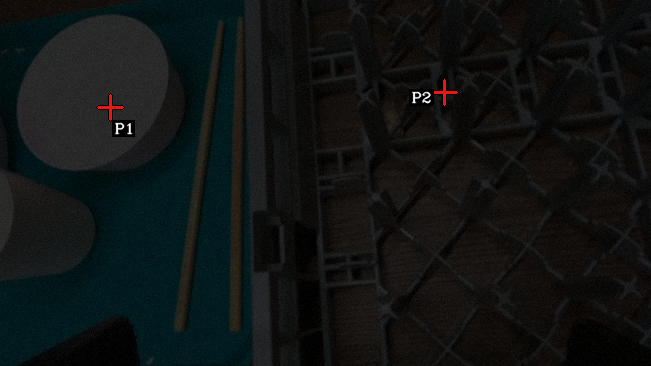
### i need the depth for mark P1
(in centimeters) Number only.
36.3

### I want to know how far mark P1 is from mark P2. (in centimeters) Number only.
25.8

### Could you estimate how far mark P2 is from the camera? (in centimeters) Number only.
30.2

